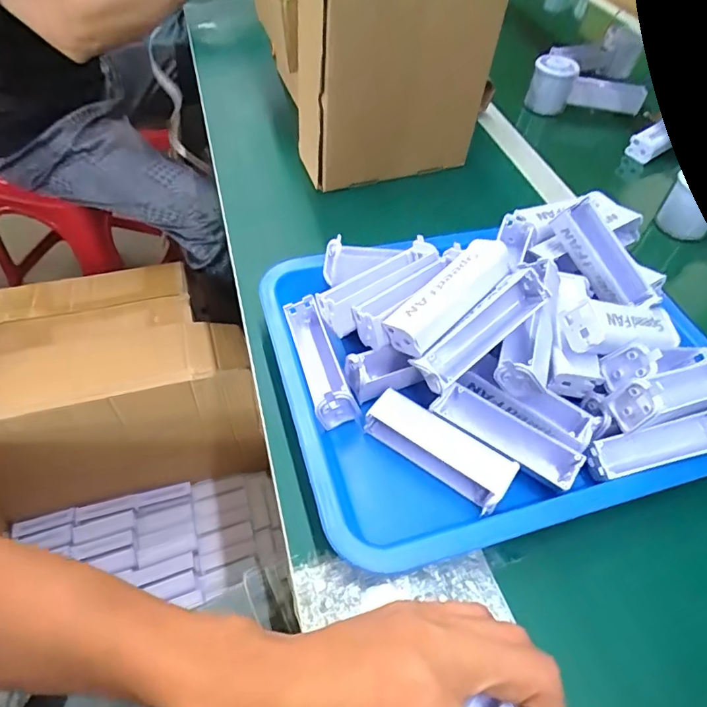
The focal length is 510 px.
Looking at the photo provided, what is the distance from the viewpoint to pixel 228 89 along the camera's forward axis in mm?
658

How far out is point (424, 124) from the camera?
554 millimetres

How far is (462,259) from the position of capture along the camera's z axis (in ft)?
1.210

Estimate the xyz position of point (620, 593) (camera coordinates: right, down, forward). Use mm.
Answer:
(165, 148, 315)

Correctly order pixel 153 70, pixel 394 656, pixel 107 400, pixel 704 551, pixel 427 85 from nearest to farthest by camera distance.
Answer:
1. pixel 394 656
2. pixel 704 551
3. pixel 427 85
4. pixel 107 400
5. pixel 153 70

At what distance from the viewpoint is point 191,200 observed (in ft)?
2.967

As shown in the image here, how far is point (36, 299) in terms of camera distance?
97.0cm

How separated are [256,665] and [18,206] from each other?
3.837 feet

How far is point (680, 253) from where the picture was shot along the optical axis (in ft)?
1.931

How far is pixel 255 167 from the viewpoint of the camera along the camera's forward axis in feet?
1.891

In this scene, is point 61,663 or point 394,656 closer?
point 394,656

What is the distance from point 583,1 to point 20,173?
1.334 m

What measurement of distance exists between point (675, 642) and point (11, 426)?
808 mm

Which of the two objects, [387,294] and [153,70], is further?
[153,70]

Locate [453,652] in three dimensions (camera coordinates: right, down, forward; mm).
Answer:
(40, 121, 206)

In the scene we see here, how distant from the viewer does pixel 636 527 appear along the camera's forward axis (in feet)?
1.076

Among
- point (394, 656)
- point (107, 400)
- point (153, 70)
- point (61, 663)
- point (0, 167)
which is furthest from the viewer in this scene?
point (153, 70)

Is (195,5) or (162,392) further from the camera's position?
(195,5)

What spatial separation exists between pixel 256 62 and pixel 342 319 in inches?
21.55

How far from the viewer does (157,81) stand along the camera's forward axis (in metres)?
1.209

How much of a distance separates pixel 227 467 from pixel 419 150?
2.292 feet

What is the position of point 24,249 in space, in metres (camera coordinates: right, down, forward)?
(-0.841, -0.265, 1.301)

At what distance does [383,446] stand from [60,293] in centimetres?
85.8
